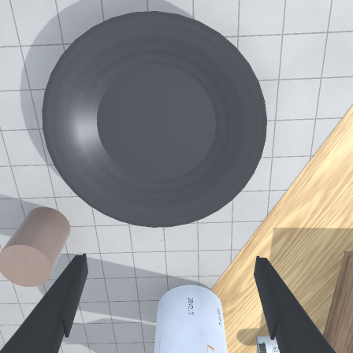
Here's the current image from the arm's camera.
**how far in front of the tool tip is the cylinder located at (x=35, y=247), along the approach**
11.2 centimetres more.

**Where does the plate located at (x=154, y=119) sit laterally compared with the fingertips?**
My estimate is 1.5 centimetres left.

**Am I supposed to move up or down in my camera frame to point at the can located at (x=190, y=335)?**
Go down.

